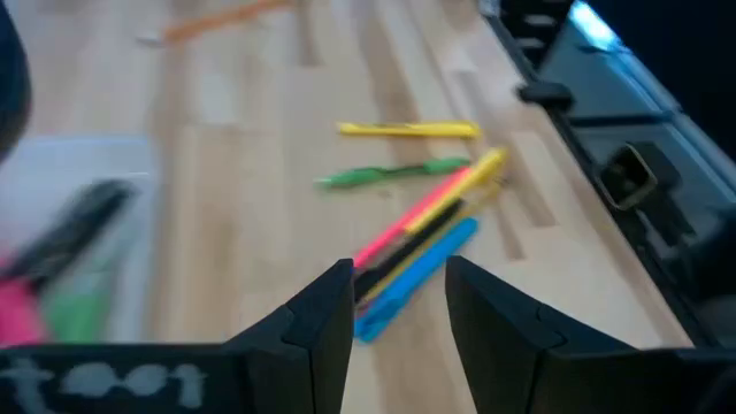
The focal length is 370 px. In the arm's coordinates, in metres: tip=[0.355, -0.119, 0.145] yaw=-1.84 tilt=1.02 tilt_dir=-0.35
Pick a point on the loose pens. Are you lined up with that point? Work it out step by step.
Loose pens: at (414, 235)
Spot straight below the gripper: (357, 394)
Error right in the image ≈ 0.041 m
Error up in the image ≈ 0.113 m
Image right, in the arm's axes = (cos(yaw), sin(yaw)) = (cos(-1.84), sin(-1.84)) = (-0.266, -0.964)
Image up, in the arm's axes = (-sin(yaw), cos(yaw)) = (0.964, -0.266)
Move = error right × image right + error up × image up = 0.041 × (-0.266, -0.964) + 0.113 × (0.964, -0.266) = (0.098, -0.070) m
Goal = tip + move = (0.355, -0.119) + (0.098, -0.070) = (0.453, -0.189) m
Distance to move = √(0.098² + (-0.070)²) = 0.120 m
Lined up (within 0.02 m)? 0.120 ≥ 0.02, so no
